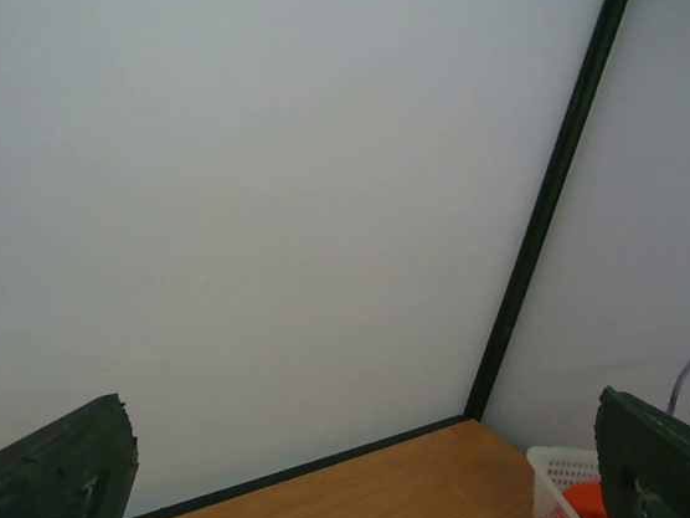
In terms of distance to the camera, between the spot at pixel <123, 495> and the spot at pixel <354, 406> the larger belongs to the spot at pixel <354, 406>.
The z-distance from the camera to the spot at pixel <634, 3> is 801 mm.
The z-distance from the camera to the spot at pixel <185, 457> is 608 mm.
The camera sees the spot at pixel <140, 154> at a depth of 448 mm.
